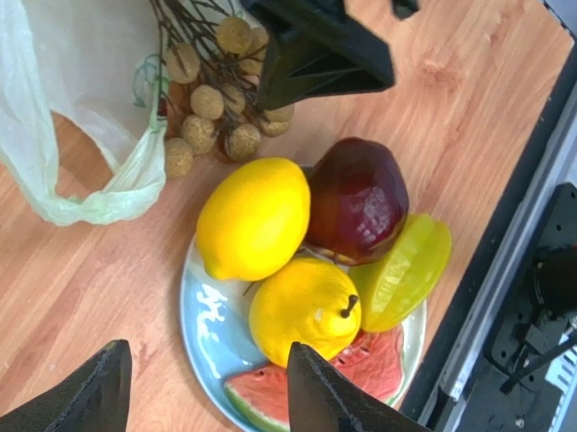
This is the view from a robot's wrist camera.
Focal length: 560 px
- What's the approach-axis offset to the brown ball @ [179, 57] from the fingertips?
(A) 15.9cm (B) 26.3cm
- B
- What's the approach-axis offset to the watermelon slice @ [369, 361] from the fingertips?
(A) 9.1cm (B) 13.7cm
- B
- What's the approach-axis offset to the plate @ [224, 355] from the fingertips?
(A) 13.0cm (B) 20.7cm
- A
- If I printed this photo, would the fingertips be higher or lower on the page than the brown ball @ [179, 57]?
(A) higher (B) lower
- B
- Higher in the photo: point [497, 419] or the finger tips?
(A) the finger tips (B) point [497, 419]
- A
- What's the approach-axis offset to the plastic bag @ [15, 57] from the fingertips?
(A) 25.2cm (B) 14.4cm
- B
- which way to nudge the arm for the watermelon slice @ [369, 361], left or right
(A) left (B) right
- B
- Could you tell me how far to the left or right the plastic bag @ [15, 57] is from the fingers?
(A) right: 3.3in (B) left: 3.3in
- B
